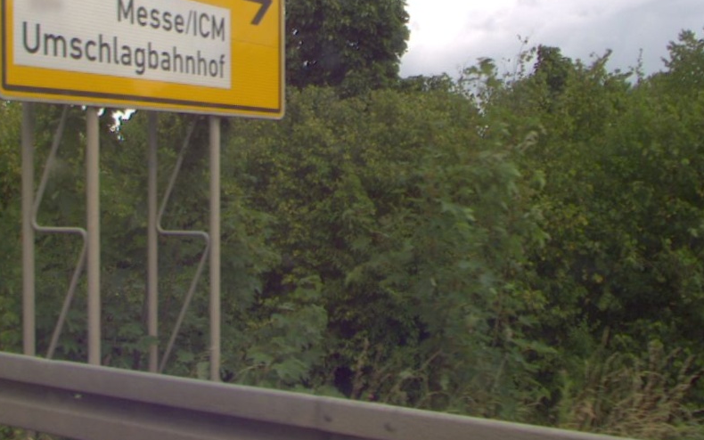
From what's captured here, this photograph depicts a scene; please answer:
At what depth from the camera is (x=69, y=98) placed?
417 cm

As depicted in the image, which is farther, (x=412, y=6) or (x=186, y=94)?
(x=412, y=6)

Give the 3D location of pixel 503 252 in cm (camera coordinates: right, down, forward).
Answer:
(96, 20, 578)

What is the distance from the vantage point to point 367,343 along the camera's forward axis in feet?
44.3

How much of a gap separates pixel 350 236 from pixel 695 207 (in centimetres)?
494

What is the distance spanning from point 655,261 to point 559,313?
1569mm

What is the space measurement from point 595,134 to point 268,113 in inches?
469

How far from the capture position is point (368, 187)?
49.0 feet

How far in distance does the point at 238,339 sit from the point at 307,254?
1.74m

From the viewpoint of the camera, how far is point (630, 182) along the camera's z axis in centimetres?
1349

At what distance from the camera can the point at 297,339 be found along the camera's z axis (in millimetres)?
13907

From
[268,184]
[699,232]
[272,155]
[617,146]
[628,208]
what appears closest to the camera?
[699,232]

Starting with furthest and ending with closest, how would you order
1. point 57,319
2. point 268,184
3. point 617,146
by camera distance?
point 268,184 > point 617,146 > point 57,319

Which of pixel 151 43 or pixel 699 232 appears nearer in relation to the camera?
pixel 151 43

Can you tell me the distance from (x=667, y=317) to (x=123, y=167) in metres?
10.6

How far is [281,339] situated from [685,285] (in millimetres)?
6076

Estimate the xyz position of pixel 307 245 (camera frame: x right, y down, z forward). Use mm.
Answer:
(-741, 396, 14153)

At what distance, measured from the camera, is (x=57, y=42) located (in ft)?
13.6

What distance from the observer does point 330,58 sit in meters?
19.9

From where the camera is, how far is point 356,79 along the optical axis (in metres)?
19.0

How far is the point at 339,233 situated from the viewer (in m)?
13.8

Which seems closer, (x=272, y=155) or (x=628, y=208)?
(x=628, y=208)

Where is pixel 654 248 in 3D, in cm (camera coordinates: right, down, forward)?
(412, 36, 1258)
